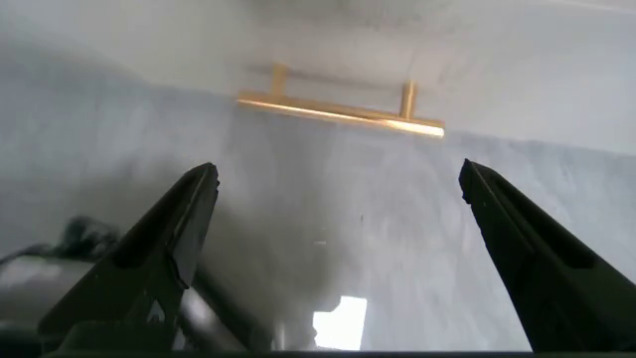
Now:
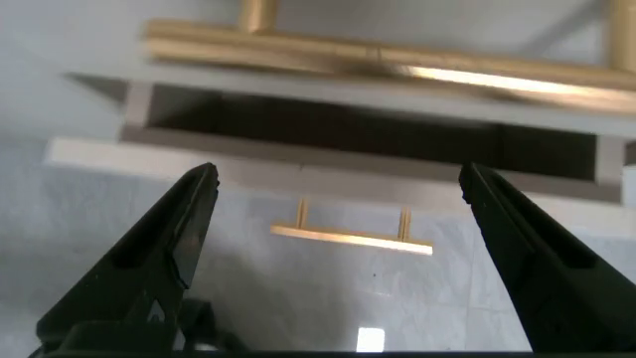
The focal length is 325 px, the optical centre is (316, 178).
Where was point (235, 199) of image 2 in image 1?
[211, 135]
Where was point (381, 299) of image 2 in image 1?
[368, 245]
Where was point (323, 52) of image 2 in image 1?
moved
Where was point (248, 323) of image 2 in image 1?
[226, 269]
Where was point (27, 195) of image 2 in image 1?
out of view
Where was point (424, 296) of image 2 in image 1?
[414, 242]
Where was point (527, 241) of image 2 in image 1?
on the gripper
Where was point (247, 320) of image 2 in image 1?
[225, 266]
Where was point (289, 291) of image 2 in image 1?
[270, 236]
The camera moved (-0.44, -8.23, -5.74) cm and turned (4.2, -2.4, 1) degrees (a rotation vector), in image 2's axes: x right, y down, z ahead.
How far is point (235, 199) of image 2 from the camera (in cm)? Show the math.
Match in image 1: (211, 135)
Lens distortion: small
With the camera's turn undone = (211, 135) rotated by (-4.2, 2.4, -1) degrees = (226, 161)
Parallax in y = 161 - 199 = -38 px
Pixels from centre = 161 - 178 = -17 px
Depth = (focal length * move down - pixels from centre * move ahead) / parallax = (325 * (-8.23) - (-17) * (-5.74)) / (-38) = (-2674.75 - 97.58) / (-38) = -2772.33 / (-38) = 73.0 cm
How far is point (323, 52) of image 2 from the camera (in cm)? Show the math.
Match in image 1: it moved, so can't triangulate
Depth by eye ~ 10.3 cm
